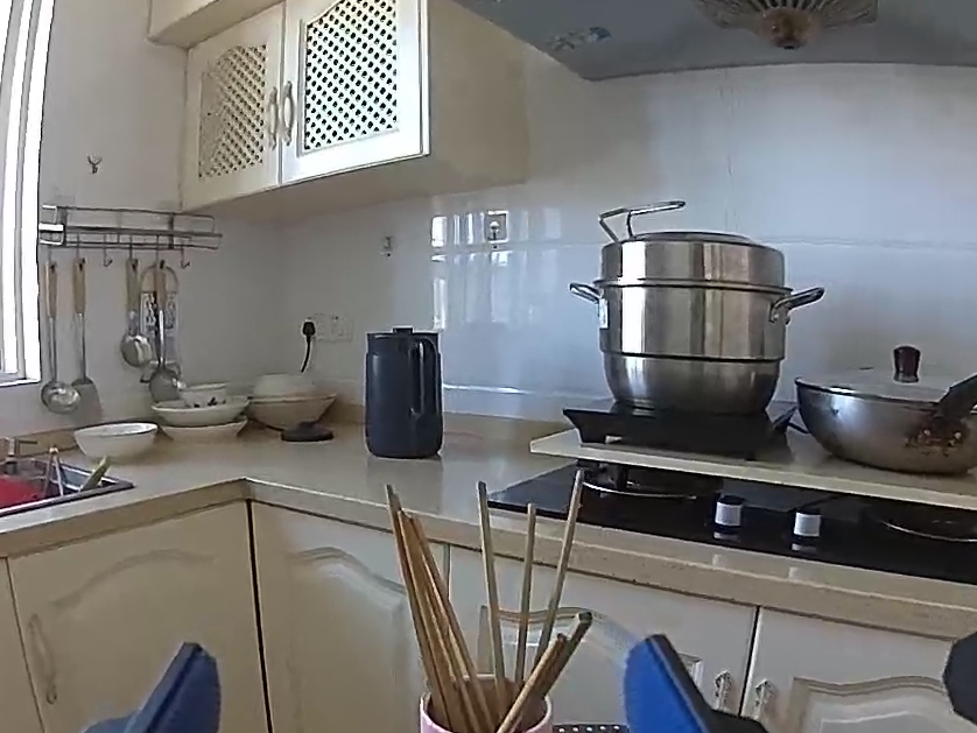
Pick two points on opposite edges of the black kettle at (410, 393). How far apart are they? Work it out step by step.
Actual size ≈ 13.8 cm
Endpoints: (365, 393), (441, 393)
Size in pixels = 441 - 365 = 76 px
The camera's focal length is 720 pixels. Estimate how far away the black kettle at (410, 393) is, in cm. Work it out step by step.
Depth = focal length × actual size / size in pixels = 720 × 13.8 / 76 = 130.7 cm
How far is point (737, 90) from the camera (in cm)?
108.8
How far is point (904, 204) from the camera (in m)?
0.950
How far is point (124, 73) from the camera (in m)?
1.430
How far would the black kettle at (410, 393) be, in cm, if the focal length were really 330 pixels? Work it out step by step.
Depth = focal length × actual size / size in pixels = 330 × 13.8 / 76 = 59.9 cm
